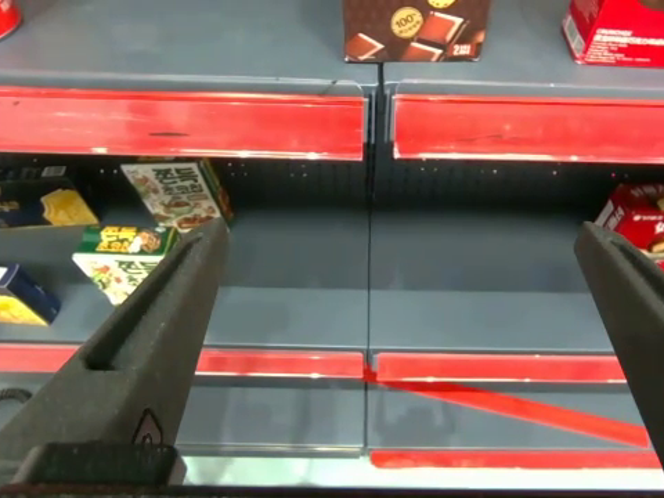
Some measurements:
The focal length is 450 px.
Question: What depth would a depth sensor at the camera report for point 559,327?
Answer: 593 millimeters.

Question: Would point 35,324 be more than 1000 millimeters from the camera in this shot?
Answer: No.

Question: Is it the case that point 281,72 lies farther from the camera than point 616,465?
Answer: No.

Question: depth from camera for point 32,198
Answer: About 684 millimeters.

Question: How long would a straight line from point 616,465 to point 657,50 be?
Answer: Roughly 939 millimeters in a straight line.

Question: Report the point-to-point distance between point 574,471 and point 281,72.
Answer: 1024 millimeters

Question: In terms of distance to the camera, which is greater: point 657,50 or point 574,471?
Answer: The farther one is point 574,471.

